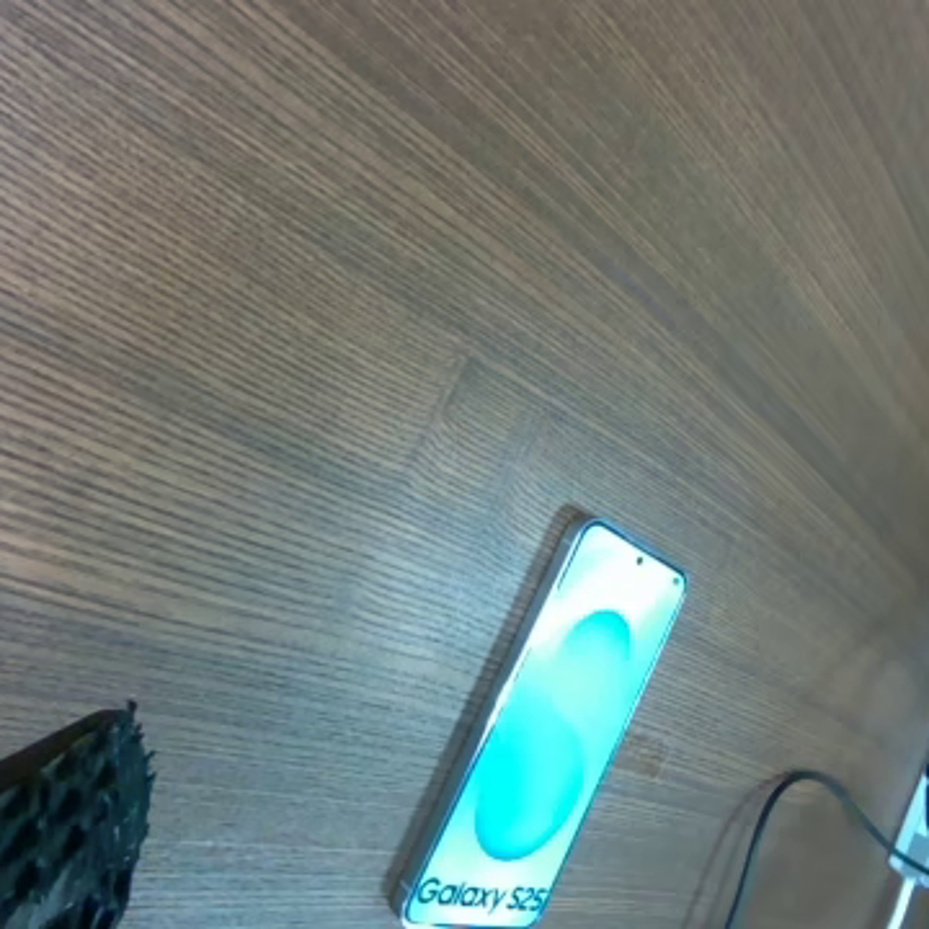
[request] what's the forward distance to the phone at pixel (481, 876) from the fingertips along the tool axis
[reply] 12.3 centimeters
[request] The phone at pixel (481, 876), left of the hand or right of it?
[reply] Left
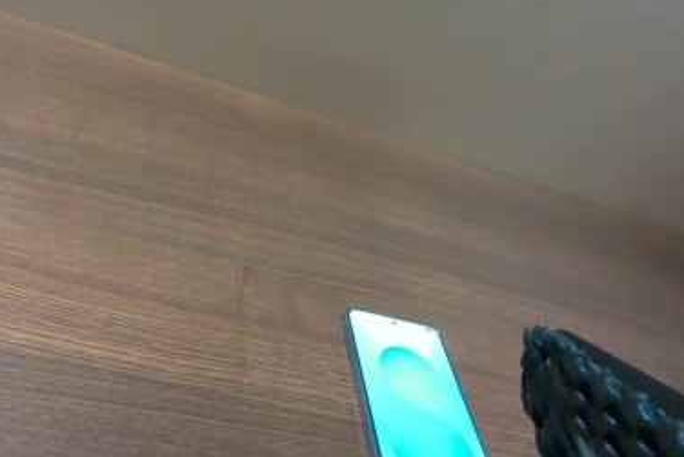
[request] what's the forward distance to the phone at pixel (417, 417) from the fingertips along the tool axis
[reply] 15.7 centimeters
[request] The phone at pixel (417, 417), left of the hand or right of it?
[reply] Right
